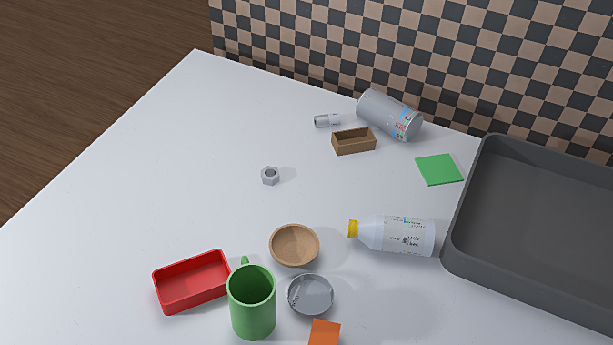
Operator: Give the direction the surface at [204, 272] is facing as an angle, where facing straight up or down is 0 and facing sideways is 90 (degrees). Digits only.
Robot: 0
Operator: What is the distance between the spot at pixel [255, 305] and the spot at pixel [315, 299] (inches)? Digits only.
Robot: 6
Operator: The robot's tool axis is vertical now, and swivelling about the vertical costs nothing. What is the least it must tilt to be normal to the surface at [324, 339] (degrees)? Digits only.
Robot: 0
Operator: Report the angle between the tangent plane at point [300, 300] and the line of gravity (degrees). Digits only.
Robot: 90
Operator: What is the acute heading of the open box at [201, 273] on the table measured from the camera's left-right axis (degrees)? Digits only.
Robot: 26
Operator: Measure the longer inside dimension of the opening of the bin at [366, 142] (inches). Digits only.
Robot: 3
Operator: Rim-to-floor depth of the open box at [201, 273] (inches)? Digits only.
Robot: 1
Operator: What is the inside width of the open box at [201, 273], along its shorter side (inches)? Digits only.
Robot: 2
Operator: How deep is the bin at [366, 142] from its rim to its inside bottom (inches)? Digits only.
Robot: 1
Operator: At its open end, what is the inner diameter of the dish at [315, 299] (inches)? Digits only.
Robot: 3
